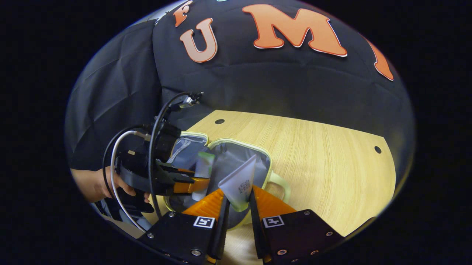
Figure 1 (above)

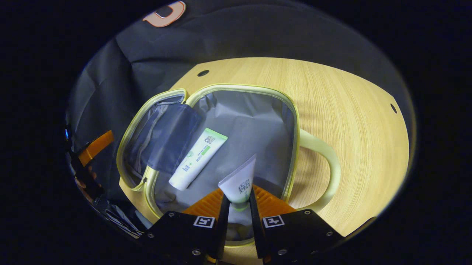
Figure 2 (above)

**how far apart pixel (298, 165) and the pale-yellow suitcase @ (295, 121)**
0.089 meters

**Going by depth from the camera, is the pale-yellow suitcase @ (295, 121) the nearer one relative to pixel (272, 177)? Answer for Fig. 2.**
Yes

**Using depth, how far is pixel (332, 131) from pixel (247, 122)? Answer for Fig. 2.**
Roughly 0.184 meters in a straight line.

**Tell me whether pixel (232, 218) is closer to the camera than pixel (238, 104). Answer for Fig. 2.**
Yes

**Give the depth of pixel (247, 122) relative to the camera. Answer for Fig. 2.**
Maybe 0.231 meters.

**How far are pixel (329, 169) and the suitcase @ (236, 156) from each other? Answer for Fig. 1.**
Around 0.319 meters.

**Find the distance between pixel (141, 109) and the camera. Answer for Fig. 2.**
That's 0.272 meters.

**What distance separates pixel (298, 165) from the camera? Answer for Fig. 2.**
Pixel (298, 165) sits about 0.177 meters away.

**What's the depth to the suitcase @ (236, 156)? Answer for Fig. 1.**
Looks like 0.380 meters.

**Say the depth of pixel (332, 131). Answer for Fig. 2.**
Around 0.190 meters.

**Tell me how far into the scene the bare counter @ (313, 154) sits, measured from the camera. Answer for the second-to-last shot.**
About 0.353 meters from the camera.

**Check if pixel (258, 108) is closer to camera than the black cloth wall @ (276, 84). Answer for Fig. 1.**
No

